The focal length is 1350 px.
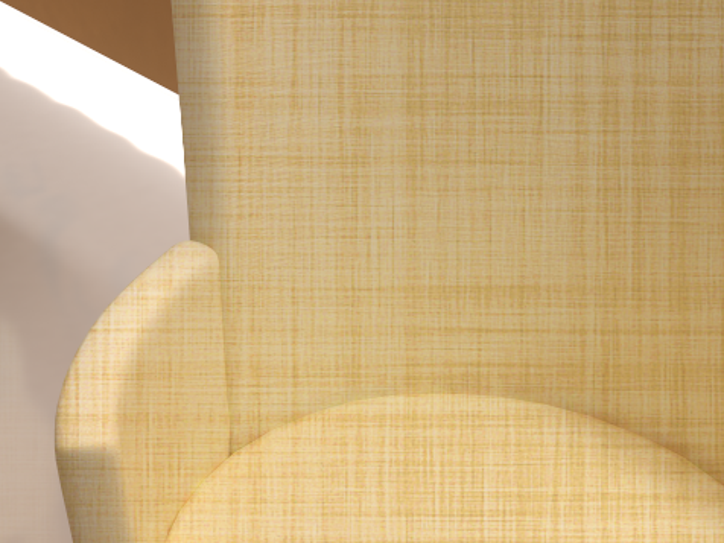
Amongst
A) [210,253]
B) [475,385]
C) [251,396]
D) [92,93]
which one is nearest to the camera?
[210,253]

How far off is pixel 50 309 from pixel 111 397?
4.47ft

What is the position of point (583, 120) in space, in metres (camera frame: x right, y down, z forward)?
(0.21, -0.14, 1.30)

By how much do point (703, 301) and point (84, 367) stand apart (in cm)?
59

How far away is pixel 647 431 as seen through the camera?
1.39m

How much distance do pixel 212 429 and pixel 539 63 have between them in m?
0.47

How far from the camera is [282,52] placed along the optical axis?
123cm

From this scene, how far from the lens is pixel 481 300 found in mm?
1397

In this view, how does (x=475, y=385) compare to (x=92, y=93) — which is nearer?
(x=475, y=385)

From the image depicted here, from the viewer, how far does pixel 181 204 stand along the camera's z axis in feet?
8.93

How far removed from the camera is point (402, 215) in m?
1.35

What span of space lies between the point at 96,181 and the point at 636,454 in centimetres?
169

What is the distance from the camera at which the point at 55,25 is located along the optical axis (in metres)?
3.24

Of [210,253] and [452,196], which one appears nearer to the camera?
[210,253]

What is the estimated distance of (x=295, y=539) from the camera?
1230 millimetres

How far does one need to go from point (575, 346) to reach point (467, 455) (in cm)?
16

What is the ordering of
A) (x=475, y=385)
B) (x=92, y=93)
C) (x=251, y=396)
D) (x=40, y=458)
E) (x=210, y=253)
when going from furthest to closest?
(x=92, y=93) > (x=40, y=458) > (x=475, y=385) > (x=251, y=396) > (x=210, y=253)

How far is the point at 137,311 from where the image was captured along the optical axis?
3.81ft

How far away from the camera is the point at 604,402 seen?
1.41 m

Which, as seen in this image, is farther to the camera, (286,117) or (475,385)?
(475,385)

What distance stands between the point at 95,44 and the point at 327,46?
6.56 feet

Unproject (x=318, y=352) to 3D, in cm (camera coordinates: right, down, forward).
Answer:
(-4, 8, 138)

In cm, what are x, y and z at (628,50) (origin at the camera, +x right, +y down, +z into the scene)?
(24, -20, 126)
